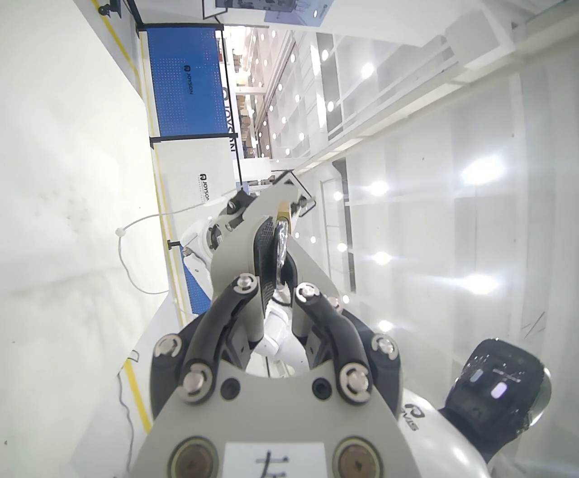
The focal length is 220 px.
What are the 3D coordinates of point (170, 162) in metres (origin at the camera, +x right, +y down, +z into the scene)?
(-1.162, -0.802, 2.240)

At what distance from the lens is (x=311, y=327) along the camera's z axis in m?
0.095

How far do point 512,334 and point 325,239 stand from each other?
4612 millimetres

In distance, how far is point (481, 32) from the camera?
6.031ft

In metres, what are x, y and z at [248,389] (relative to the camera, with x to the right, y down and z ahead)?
(-0.010, 0.048, 0.067)

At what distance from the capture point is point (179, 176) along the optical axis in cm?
227.1

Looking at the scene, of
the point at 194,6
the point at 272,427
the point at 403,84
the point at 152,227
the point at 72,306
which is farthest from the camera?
the point at 403,84

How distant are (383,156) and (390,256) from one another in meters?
2.007

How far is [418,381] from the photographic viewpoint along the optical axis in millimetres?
4354

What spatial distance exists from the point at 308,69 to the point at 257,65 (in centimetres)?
227.9

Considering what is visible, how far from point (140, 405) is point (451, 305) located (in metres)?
4.171

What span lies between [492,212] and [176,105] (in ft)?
13.174

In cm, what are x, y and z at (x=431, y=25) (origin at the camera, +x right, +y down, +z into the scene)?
(163.6, -232.7, 210.4)

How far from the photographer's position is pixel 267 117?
300.05 inches

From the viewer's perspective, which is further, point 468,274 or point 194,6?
point 468,274

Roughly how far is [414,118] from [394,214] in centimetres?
166.6

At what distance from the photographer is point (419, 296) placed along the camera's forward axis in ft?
12.938

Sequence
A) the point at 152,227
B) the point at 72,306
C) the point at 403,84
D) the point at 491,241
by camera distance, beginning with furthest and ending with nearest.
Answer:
the point at 403,84 → the point at 491,241 → the point at 152,227 → the point at 72,306

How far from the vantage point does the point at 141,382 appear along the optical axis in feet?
5.162

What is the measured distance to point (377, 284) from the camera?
5.025m

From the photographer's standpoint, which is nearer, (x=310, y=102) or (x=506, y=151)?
(x=506, y=151)

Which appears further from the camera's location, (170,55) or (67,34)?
(170,55)

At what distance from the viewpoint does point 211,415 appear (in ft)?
0.198
